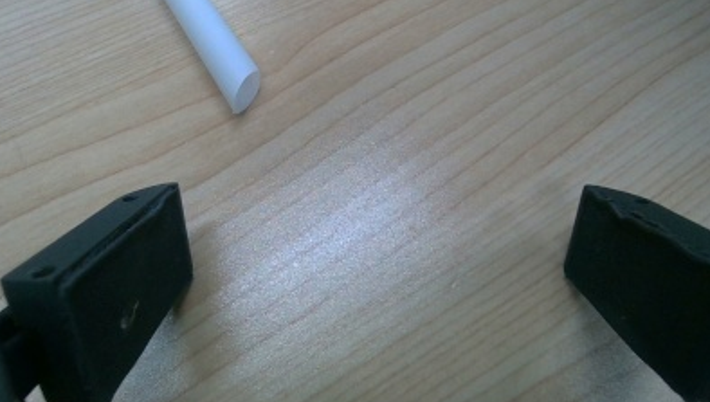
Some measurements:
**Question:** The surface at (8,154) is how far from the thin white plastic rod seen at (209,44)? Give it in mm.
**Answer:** 64mm

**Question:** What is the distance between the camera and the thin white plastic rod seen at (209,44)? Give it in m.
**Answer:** 0.114m

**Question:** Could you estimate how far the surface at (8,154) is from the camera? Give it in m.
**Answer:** 0.108m

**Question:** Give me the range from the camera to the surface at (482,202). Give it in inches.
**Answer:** 4.1in

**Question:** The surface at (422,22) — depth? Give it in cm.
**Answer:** 13.1cm

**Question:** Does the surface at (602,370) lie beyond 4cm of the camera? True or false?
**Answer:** True

